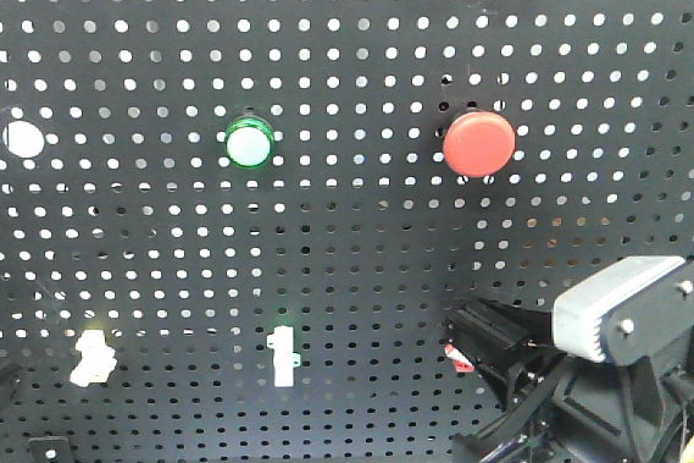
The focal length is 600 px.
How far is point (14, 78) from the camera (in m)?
0.325
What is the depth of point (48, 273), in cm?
38.4
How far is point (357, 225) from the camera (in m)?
0.372
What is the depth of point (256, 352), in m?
0.414
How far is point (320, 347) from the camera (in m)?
0.415
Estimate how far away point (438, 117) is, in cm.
34.2
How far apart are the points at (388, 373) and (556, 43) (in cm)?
24.8
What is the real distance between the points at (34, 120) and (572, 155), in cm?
31.3
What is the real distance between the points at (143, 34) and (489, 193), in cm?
22.0
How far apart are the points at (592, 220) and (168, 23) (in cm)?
28.3
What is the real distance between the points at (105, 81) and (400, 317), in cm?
23.8
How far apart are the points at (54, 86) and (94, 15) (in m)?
0.047
